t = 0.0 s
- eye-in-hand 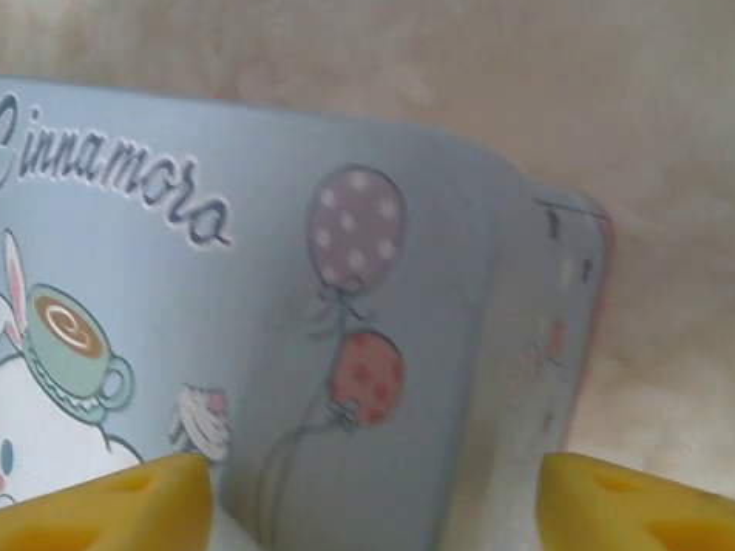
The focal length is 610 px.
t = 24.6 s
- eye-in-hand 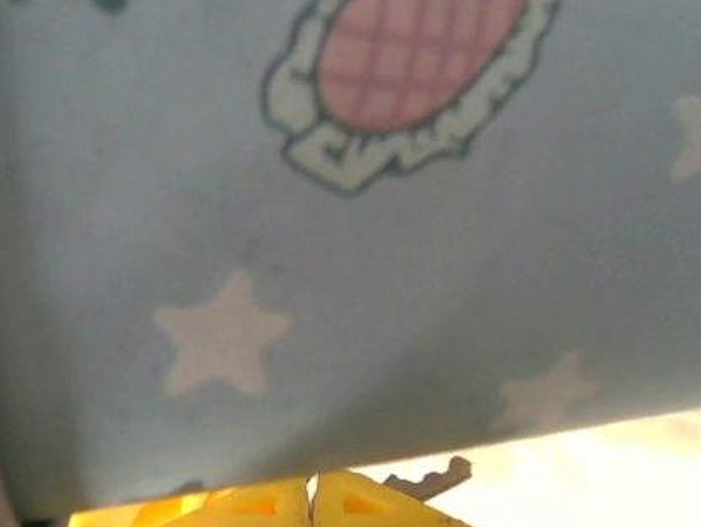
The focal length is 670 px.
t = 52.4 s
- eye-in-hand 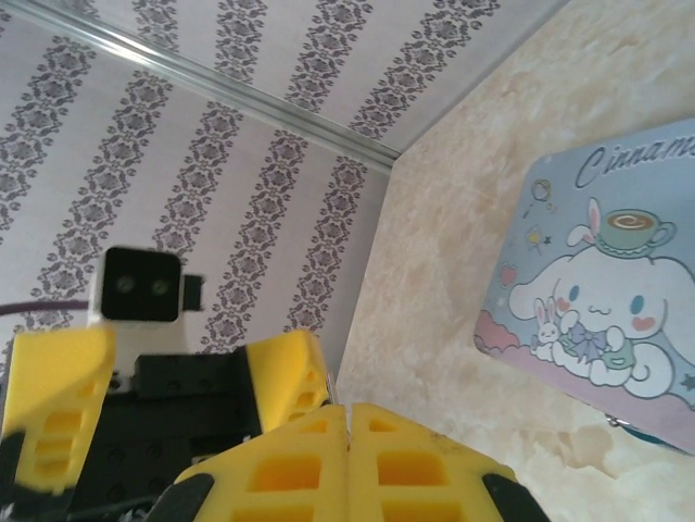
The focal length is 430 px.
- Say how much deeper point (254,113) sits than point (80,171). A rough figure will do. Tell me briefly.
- Close to 11 cm.
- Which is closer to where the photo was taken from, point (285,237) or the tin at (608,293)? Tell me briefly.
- The tin at (608,293) is nearer the lens.
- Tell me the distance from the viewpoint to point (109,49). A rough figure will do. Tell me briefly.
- Point (109,49) sits about 75 cm away.
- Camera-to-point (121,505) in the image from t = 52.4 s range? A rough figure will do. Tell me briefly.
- Looks like 18 cm.
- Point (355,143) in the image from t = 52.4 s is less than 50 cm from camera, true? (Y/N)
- N
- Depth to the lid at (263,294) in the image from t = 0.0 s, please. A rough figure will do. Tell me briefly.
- Maybe 9 cm.
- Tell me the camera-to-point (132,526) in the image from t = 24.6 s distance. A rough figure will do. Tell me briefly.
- It's about 11 cm away.
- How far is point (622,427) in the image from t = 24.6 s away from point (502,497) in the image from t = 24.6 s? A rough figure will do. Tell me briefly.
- About 4 cm, straight-line.
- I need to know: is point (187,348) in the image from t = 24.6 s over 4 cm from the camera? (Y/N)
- Y
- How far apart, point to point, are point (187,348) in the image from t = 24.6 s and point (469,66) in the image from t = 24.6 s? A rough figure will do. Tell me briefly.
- Straight line: 3 cm.
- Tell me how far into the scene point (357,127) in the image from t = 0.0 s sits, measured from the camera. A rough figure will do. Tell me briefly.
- Roughly 8 cm from the viewpoint.
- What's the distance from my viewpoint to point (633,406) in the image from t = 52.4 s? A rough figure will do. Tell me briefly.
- Its depth is about 16 cm.
